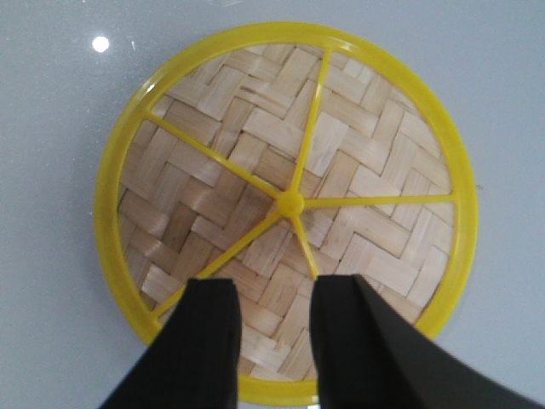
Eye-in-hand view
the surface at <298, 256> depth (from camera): 22 cm
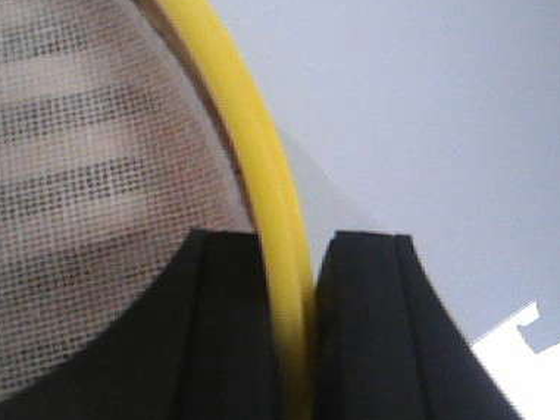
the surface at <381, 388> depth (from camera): 8 cm
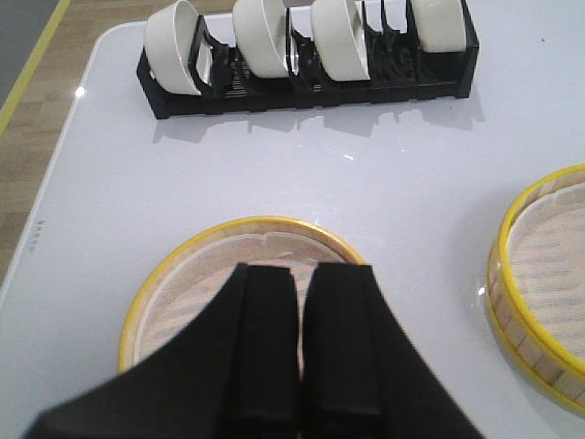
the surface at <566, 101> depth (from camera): 60 cm
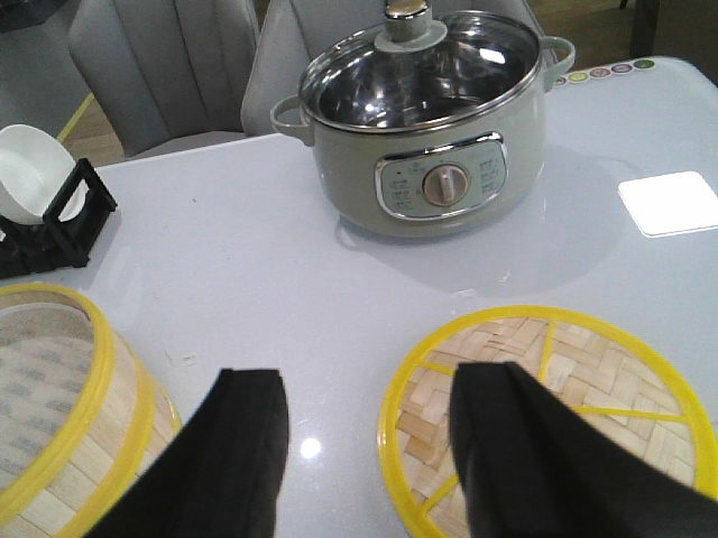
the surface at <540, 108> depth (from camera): 52 cm
